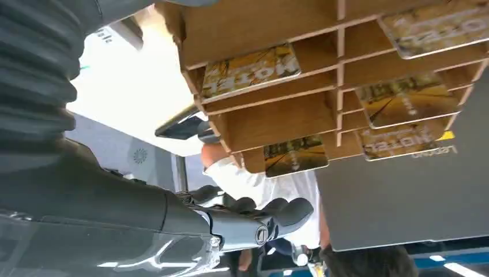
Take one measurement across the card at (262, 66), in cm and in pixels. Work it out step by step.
True span ≈ 5.6 cm
Edge pixels: (202, 82), (296, 58)
Span in the image = √((296 − 202)² + (82 − 58)²) = 97 px
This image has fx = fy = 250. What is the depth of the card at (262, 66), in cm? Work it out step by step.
Distance from the camera = focal length × true span / span in the image = 250 × 5.6 / 97 = 14.4 cm
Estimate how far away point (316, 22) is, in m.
0.151
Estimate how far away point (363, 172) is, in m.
0.393
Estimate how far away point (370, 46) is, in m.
0.165
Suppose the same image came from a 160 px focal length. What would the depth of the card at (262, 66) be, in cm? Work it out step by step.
Distance from the camera = focal length × true span / span in the image = 160 × 5.6 / 97 = 9.2 cm
